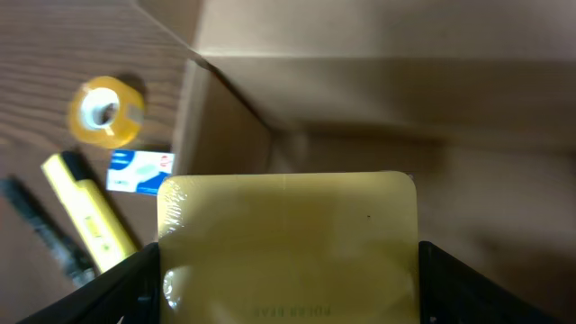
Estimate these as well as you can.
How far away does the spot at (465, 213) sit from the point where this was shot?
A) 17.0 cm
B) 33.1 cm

A

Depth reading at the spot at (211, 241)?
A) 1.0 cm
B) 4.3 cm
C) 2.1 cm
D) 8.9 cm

D

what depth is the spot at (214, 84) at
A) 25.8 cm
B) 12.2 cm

B

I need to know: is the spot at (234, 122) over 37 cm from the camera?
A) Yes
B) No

B

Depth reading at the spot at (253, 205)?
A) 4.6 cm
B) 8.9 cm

B

